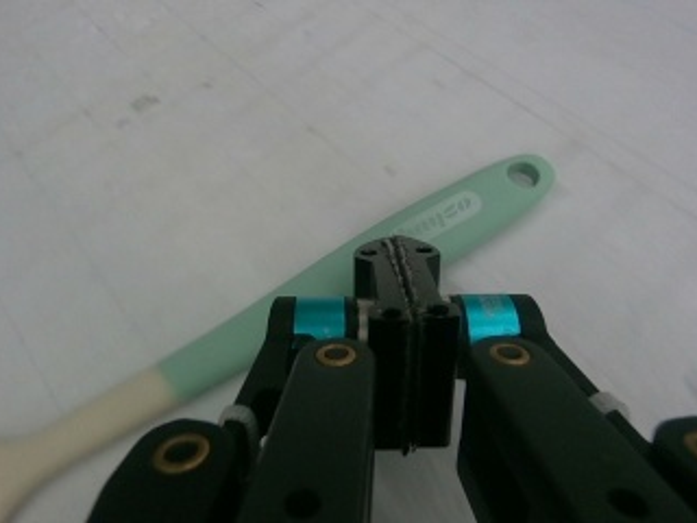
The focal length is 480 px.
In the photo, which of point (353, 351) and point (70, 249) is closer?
point (353, 351)

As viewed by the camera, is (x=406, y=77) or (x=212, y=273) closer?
(x=212, y=273)

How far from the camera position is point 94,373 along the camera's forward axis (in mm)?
109

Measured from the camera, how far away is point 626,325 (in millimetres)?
104

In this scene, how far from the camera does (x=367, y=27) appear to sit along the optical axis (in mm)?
156

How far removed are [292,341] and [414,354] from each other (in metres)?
0.019

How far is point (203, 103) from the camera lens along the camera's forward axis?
14.7 centimetres

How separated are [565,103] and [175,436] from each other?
13.1 cm

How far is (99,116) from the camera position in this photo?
0.148m

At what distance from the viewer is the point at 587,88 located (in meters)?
0.136

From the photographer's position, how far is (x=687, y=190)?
0.118 metres

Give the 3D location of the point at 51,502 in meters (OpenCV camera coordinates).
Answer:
(-0.062, 0.050, 0.097)

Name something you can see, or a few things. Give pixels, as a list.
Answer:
- spatula (319,295)

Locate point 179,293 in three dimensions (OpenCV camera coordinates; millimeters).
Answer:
(-42, 8, 117)

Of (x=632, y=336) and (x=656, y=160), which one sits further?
(x=656, y=160)

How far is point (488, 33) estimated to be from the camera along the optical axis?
15.0 centimetres

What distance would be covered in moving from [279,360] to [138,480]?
0.088 ft
